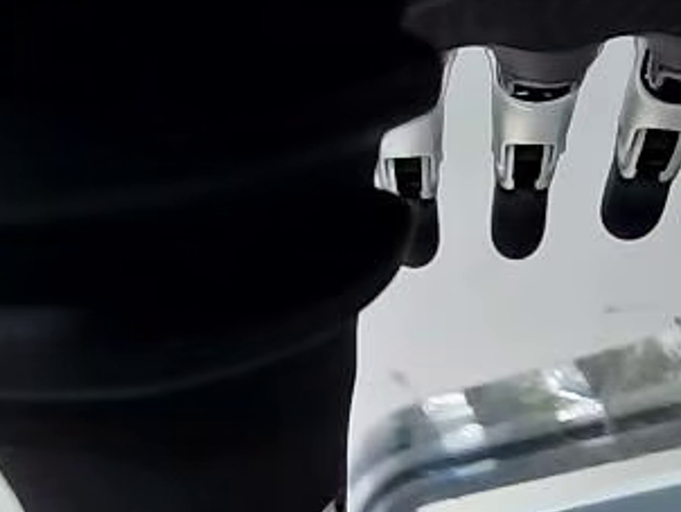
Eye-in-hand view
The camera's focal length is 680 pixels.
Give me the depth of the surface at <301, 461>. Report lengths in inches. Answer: ~2.6 inches
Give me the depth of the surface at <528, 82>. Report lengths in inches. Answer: ~5.4 inches
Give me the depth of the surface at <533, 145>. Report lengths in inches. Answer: ~7.0 inches
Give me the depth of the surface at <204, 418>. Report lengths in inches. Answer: ~2.4 inches
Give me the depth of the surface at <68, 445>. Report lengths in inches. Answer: ~2.4 inches
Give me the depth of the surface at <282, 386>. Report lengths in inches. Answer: ~2.5 inches
